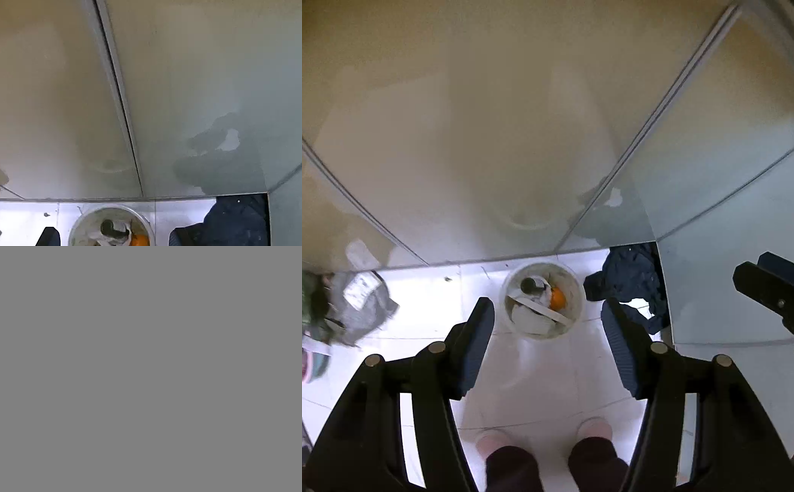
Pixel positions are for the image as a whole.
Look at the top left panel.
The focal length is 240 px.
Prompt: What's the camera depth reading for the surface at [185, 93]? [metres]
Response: About 0.204 m.

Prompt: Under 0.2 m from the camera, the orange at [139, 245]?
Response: No.

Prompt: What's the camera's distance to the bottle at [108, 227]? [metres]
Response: About 0.476 m.

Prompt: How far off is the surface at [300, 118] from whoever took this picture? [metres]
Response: About 0.230 m.

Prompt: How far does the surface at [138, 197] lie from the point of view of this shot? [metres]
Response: About 0.535 m.

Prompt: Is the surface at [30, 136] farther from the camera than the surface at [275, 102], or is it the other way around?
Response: The surface at [30, 136].

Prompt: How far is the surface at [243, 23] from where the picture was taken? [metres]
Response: About 0.139 m.

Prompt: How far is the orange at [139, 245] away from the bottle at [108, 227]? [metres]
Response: About 0.083 m.

